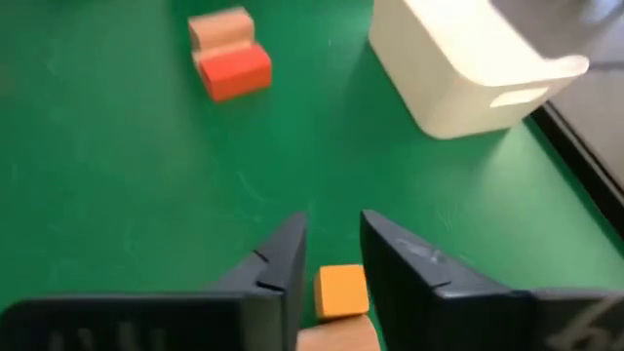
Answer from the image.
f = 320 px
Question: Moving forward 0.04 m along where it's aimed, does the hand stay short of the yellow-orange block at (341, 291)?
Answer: yes

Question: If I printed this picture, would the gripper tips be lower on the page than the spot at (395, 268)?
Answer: no

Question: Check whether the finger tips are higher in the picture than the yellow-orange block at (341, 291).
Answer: yes

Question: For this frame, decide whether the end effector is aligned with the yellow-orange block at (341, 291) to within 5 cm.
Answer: no

